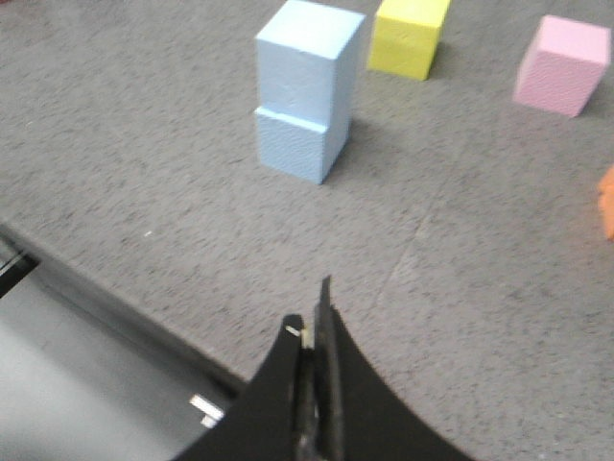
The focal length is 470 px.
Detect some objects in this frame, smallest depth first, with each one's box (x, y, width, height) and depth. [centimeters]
1. light blue block: [256, 0, 109, 126], 31.8 cm
2. light blue block: [255, 107, 92, 77], 37.9 cm
3. orange object: [599, 183, 15, 57], 39.0 cm
4. orange object: [598, 166, 16, 27], 39.6 cm
5. pink block: [513, 15, 98, 102], 42.5 cm
6. yellow block: [368, 0, 83, 80], 45.8 cm

